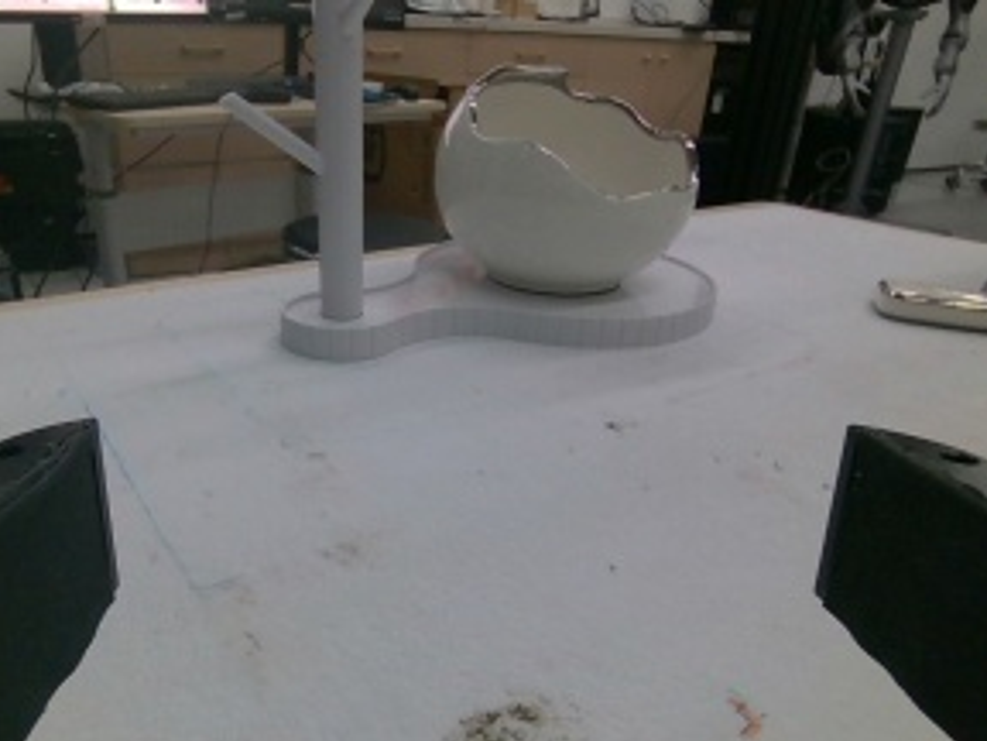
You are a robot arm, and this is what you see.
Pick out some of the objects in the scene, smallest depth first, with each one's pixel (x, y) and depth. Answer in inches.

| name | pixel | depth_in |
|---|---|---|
| white ceramic bowl | [553, 190] | 13.5 |
| gray plastic stand | [447, 293] | 15.2 |
| black office chair | [382, 231] | 52.9 |
| wooden desk | [118, 210] | 69.5 |
| cardboard box | [399, 166] | 94.2 |
| wooden desk | [663, 73] | 119.1 |

